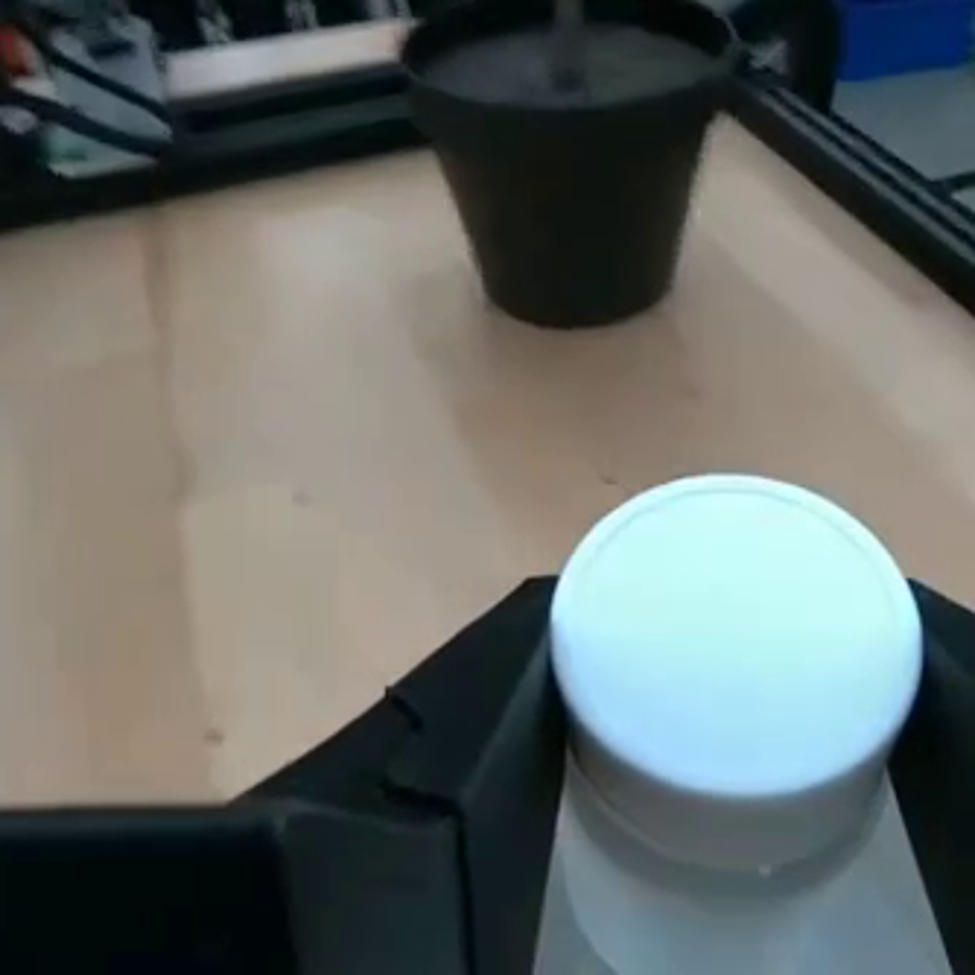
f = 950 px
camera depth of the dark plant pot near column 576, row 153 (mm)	305
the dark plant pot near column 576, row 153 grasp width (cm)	9.0
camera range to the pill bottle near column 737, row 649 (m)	0.086
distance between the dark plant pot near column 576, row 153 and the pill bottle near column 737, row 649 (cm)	24.8
